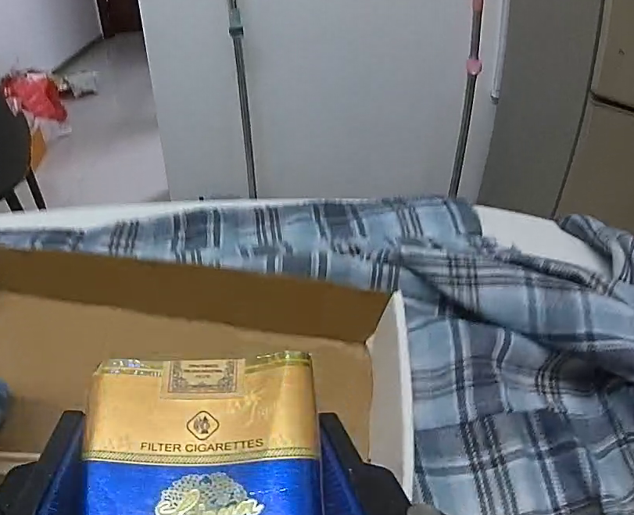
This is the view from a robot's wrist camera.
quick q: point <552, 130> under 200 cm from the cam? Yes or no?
yes

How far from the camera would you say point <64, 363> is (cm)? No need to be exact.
22 cm

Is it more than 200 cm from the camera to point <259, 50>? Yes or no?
no

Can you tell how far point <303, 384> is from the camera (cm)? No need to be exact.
11 cm

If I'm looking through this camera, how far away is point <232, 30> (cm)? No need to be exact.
108 cm

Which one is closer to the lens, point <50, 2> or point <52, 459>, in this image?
point <52, 459>

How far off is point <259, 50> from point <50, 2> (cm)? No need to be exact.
247 cm

